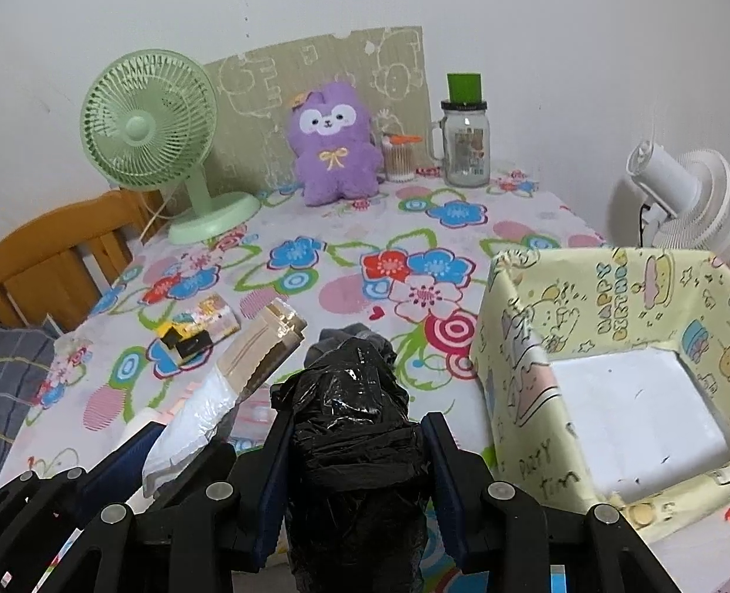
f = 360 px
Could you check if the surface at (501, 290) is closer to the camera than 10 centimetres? No.
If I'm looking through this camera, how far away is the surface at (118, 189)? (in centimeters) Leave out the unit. 61.7
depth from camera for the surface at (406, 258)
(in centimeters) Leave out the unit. 39.4
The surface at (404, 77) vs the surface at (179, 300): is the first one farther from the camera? Yes.
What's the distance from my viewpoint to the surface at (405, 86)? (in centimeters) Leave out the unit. 58.3
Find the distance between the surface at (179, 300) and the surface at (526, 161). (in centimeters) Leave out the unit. 68.1
